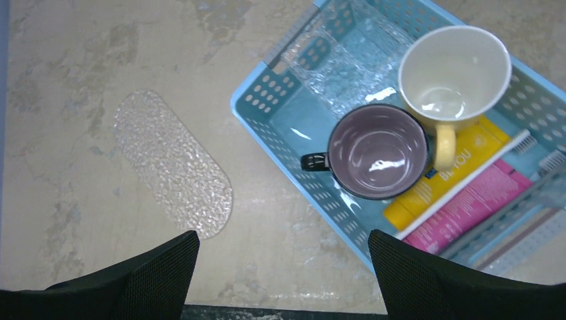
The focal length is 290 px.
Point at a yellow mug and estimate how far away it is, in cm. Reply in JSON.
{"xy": [454, 70], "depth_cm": 26.8}
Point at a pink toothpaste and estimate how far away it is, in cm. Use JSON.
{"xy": [500, 183], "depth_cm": 28.8}
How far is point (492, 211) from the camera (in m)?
0.282
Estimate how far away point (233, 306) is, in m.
0.398
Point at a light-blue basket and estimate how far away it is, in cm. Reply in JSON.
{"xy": [288, 118], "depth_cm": 39.1}
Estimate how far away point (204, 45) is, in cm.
45.5
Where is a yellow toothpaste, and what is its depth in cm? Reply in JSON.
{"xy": [482, 138], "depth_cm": 29.7}
